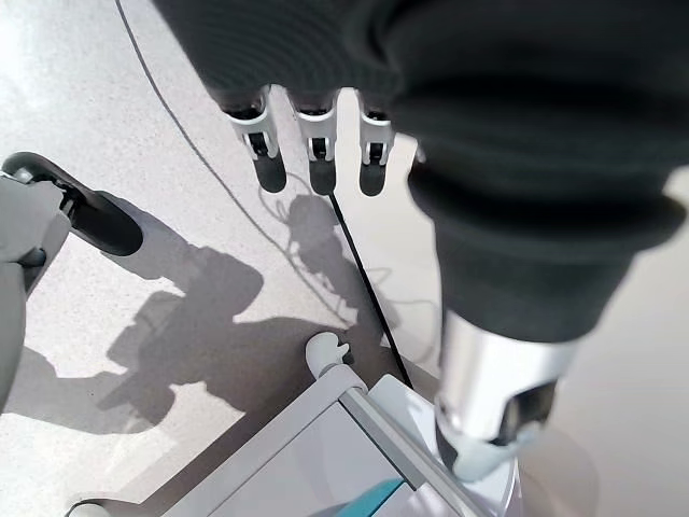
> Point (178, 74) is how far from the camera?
22.1 inches
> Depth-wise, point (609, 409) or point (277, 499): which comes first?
Point (609, 409)
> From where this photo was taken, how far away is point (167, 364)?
26.6 inches
